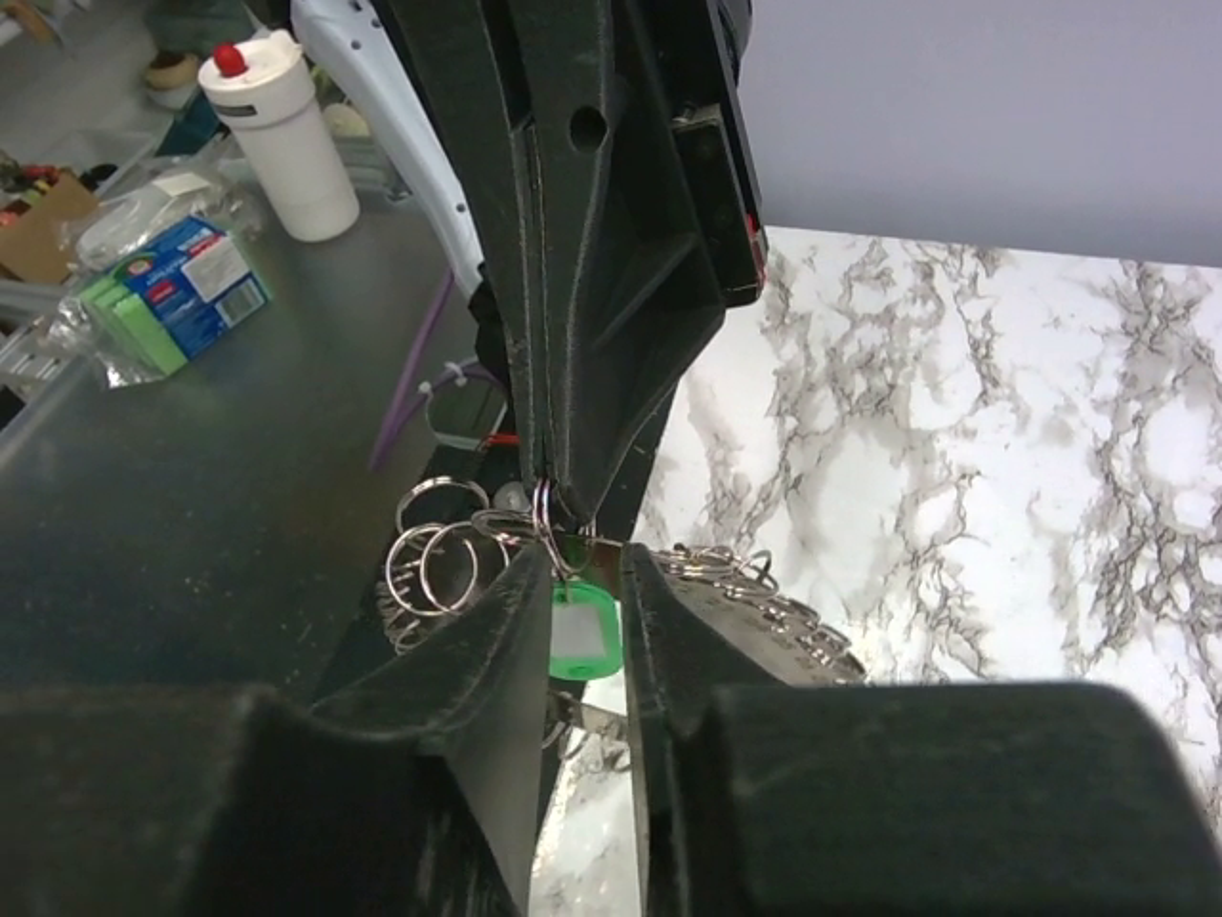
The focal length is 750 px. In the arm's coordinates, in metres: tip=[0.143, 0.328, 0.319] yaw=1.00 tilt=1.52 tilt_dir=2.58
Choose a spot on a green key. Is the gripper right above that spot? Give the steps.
Green key: at (587, 650)
Where the gripper would land: (592, 595)
Gap right in the picture: about -0.002 m
Gap up in the picture: about -0.006 m
Picture right, in the arm's axes = (cos(yaw), sin(yaw)) = (cos(1.00), sin(1.00)) = (0.540, 0.841)
Picture up, in the arm's axes = (-sin(yaw), cos(yaw)) = (-0.841, 0.540)
Move = gap right * picture right + gap up * picture up = -0.002 * (0.540, 0.841) + (-0.006) * (-0.841, 0.540) = (0.004, -0.005) m
Goal = tip + move = (0.143, 0.328) + (0.004, -0.005) = (0.147, 0.323) m
Length of the move = sqrt(0.004^2 + (-0.005)^2) = 0.006 m
Lined up (within 0.02 m)? 0.006 < 0.02, so yes
